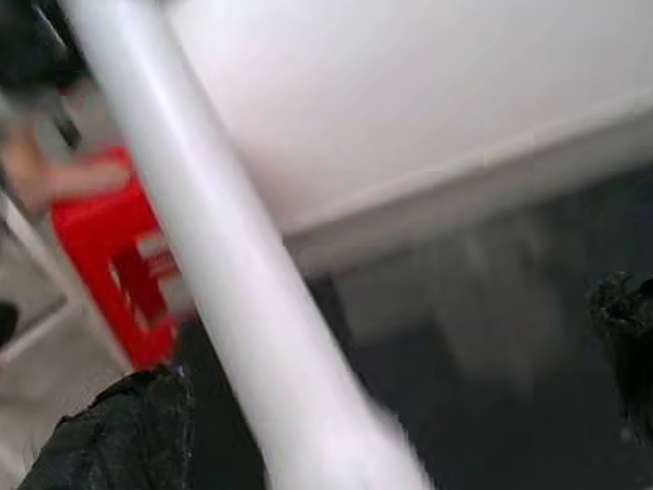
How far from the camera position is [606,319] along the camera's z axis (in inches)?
3.75

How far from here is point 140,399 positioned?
0.281ft

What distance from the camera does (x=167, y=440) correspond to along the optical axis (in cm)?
8.8

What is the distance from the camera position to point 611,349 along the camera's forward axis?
94mm

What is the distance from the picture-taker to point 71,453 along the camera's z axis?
2.93 inches

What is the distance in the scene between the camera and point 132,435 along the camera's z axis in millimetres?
80
